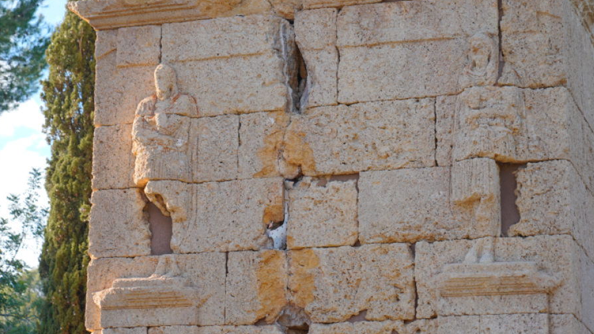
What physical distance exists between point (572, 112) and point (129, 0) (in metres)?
3.17

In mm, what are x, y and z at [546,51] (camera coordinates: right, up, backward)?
(1607, 747, -6524)

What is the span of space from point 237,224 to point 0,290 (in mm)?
8661

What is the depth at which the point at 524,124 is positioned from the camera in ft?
21.1

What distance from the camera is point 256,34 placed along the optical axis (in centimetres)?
704

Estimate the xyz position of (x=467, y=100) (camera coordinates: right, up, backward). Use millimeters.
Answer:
(1090, 428, -6464)

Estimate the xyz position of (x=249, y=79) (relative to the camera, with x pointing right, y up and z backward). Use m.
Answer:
(-0.33, 0.60, -6.97)

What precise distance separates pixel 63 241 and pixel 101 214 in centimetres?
365

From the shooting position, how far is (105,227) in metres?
7.02

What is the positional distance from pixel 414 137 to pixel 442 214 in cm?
54

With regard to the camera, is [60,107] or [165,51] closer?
[165,51]

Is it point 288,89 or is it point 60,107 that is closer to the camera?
point 288,89

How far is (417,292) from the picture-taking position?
20.9 feet

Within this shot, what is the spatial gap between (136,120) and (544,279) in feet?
9.63

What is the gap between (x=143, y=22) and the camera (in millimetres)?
7282

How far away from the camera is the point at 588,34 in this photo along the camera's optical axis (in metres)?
7.34

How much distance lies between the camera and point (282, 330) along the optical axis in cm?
662

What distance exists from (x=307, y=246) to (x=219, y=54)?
59.5 inches

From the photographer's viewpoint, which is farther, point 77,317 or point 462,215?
point 77,317

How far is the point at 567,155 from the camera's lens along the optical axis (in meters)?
6.33

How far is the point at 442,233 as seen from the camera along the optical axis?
20.9ft
